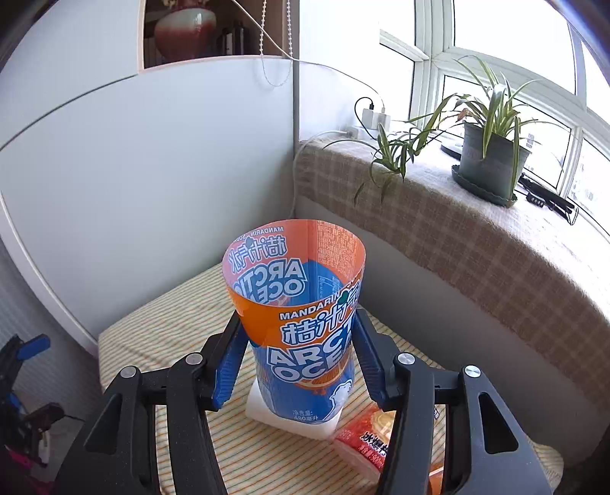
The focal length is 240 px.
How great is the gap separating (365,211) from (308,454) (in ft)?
1.374

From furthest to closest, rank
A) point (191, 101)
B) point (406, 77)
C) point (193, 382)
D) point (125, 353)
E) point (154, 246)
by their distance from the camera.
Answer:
1. point (406, 77)
2. point (154, 246)
3. point (191, 101)
4. point (125, 353)
5. point (193, 382)

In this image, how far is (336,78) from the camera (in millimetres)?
465

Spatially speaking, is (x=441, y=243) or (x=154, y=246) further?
(x=154, y=246)

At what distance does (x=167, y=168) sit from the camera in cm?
36.6

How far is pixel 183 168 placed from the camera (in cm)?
38.8

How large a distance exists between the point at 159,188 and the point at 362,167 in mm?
386

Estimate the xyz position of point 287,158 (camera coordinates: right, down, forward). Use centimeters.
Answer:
(-3.1, -22.8, 53.3)

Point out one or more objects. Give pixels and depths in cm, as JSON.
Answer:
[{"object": "held cup", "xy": [305, 361], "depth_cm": 9.1}]

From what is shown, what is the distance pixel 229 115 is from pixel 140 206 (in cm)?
24.6

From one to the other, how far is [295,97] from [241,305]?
0.525 m

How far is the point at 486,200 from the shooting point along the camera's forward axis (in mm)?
302

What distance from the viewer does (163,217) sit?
1.343ft

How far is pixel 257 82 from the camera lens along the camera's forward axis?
0.380m

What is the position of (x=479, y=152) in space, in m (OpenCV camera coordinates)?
(0.316, -0.178, 0.297)

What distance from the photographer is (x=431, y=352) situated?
41.1cm

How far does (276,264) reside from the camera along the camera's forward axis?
0.115m

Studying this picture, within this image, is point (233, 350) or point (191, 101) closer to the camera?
point (233, 350)
